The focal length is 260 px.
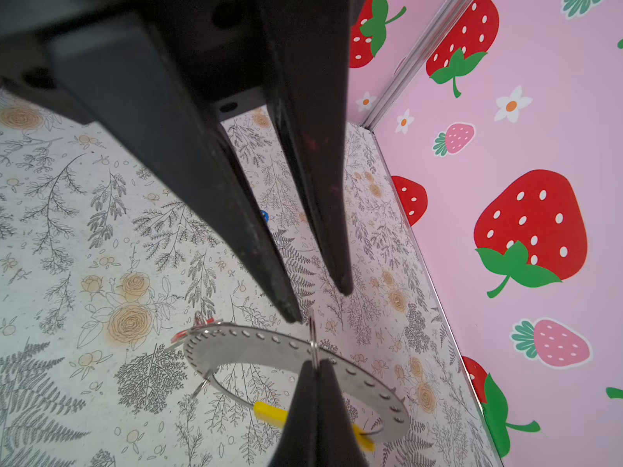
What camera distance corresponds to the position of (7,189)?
297mm

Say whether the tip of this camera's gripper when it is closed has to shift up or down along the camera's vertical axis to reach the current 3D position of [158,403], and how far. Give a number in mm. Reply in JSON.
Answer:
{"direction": "down", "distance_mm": 111}

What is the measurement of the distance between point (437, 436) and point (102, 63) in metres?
0.52

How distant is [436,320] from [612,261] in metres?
0.27

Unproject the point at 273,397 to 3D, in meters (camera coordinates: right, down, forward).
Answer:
(-0.045, 0.184, 0.318)

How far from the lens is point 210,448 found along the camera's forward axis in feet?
0.89

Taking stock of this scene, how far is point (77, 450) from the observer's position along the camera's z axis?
231 mm

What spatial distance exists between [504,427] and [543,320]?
0.621 ft

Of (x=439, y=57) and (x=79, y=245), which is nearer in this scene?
(x=79, y=245)

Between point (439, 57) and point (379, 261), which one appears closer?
point (379, 261)

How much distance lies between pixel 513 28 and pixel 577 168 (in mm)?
295

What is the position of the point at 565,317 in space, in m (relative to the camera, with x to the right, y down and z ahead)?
(0.392, 0.121, 0.396)

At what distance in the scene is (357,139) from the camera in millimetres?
715

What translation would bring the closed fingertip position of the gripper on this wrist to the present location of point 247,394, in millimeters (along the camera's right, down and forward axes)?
(-75, 125, 213)

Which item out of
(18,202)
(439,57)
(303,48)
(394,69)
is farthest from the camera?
(394,69)

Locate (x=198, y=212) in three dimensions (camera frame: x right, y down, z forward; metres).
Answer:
(-0.027, -0.005, 0.063)

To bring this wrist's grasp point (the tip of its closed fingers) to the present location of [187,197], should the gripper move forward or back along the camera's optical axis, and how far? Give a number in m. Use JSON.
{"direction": "back", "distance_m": 0.034}

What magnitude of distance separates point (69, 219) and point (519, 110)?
2.356 ft

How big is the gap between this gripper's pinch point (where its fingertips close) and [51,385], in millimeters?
286

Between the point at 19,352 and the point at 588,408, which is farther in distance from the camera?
the point at 588,408

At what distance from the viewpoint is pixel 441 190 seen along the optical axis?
0.60 m

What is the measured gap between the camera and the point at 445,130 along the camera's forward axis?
1.982 ft

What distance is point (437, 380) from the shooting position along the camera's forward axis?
1.460 ft

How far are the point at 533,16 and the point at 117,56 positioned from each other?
0.70 m

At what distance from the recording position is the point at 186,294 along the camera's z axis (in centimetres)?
32.9

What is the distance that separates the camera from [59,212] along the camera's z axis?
1.014ft

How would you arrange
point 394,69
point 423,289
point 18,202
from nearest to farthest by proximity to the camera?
point 18,202
point 423,289
point 394,69
